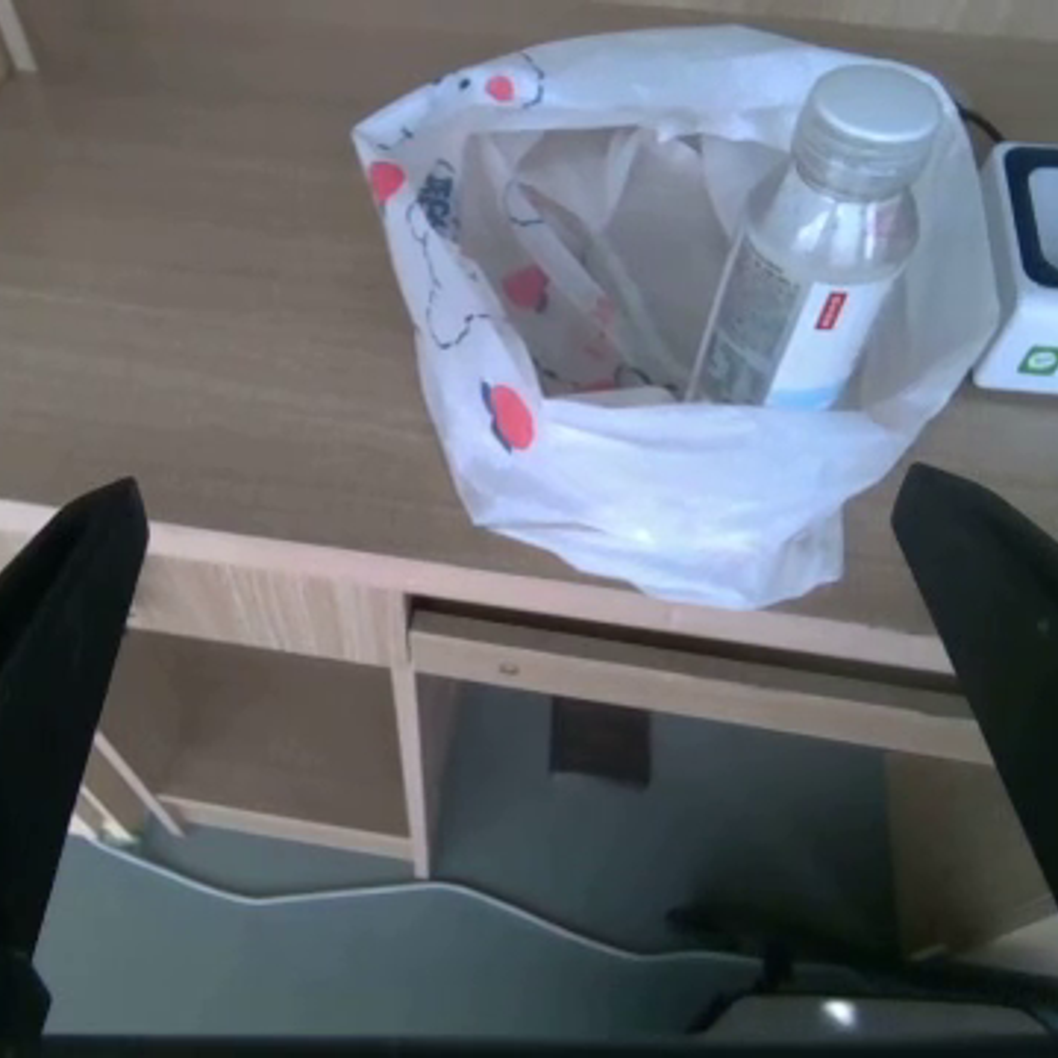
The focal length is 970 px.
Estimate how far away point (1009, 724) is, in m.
0.10
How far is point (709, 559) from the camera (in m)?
0.39
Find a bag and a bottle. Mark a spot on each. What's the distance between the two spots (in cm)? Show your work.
Bag: at (565, 163), depth: about 54.8 cm
Bottle: at (827, 233), depth: about 30.4 cm
Offset across the image: about 12.9 cm
Depth offset = 54.8 - 30.4 = 24.4 cm
Straight-line distance = sqrt(offset across the image^2 + depth offset^2) = sqrt(12.9^2 + 24.4^2) = 27.6 cm
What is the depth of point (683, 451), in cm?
35.6
